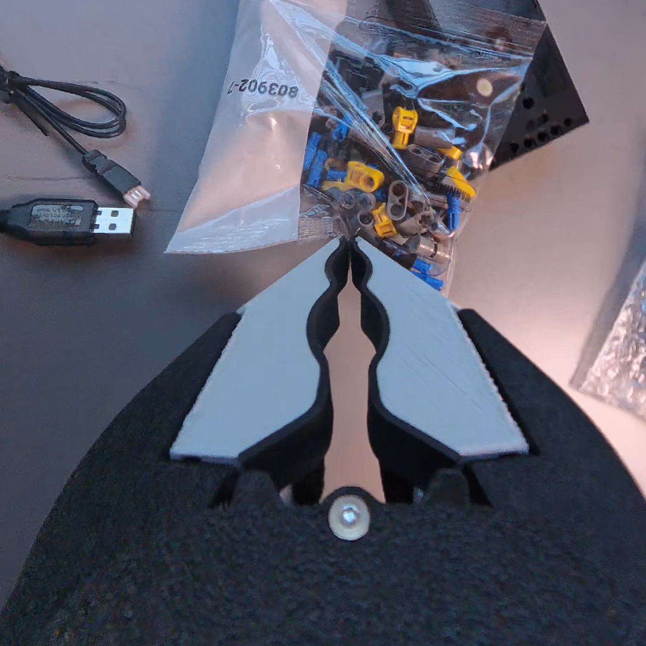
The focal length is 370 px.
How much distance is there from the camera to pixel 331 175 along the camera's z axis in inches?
5.25

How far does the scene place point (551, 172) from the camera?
0.584ft

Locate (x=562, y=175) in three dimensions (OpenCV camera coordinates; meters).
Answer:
(0.128, -0.079, 0.179)

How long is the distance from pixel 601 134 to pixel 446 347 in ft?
0.628

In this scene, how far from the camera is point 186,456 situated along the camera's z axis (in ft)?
0.226

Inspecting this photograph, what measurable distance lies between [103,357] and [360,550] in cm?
13.9

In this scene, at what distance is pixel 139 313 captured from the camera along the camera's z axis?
0.157 m

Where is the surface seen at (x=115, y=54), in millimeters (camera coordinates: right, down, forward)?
(-83, -110, 146)

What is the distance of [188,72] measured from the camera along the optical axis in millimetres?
151

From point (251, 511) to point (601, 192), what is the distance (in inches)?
8.96

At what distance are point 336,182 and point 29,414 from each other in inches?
5.69

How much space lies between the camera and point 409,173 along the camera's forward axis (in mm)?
136

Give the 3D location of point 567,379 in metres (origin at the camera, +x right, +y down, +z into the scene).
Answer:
(0.129, 0.028, 0.189)

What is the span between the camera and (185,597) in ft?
0.166

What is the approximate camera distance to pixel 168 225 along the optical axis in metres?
0.156

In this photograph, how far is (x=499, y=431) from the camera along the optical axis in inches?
2.67
